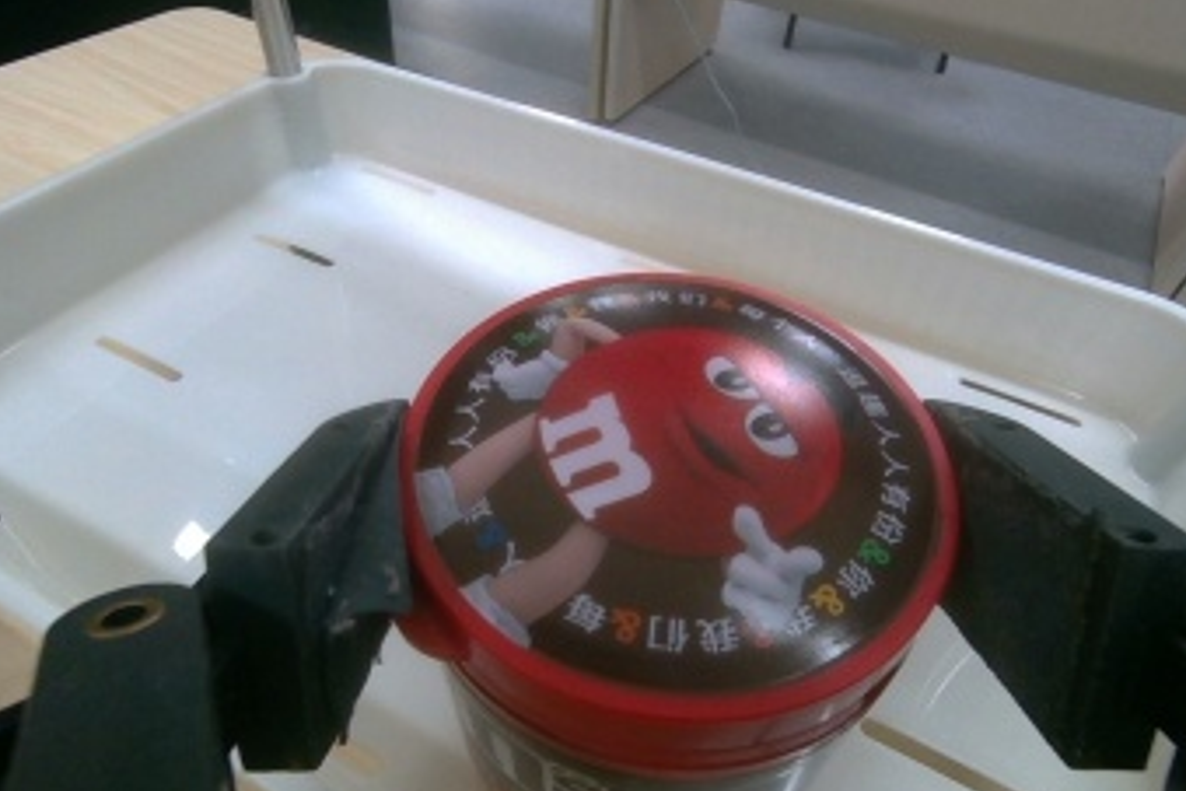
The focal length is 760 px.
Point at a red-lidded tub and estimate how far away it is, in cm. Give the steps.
Pixel: (676, 502)
Endpoints: (411, 544), (953, 544)
Size in the image = 953 − 411 = 542 px
Actual size ≈ 5.6 cm
Depth = focal length × actual size / size in the image = 760 × 5.6 / 542 = 7.9 cm
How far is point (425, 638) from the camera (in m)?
0.08
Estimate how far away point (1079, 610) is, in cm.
6.9
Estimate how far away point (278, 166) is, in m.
0.28
